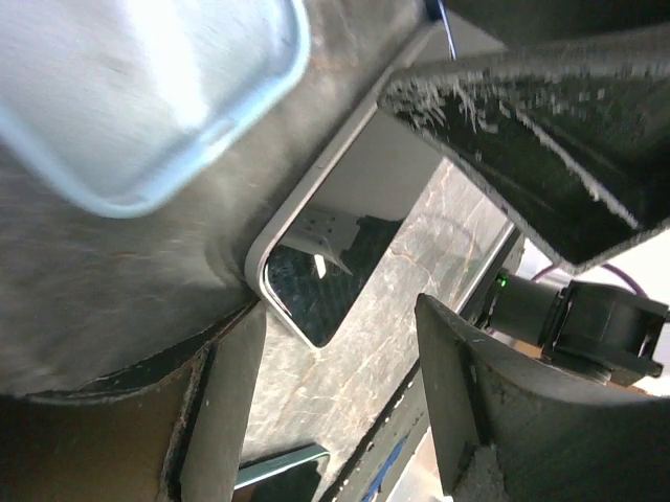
Tell me the distance between point (298,68) and point (597,42). Answer in centimetres. Digits only. -> 7.4
Tell me the distance between point (583,319) and point (623,70). Answer in centimetres. Digits only. -> 32.3
Tell me the distance between point (605,458) and point (3,352). Answer in centimetres. Digits only. -> 11.3
the depth at point (623,70) (centimetres)? Digits only. -> 8.9
Work out how much farther point (583,319) lies from the camera than point (605,458) does. Answer in centimetres. Digits only. -> 30.9
What is the depth value of point (300,115) (centimetres)? Digits only. -> 13.9
Say the depth of point (298,68). Answer in centimetres. Digits only. -> 11.5
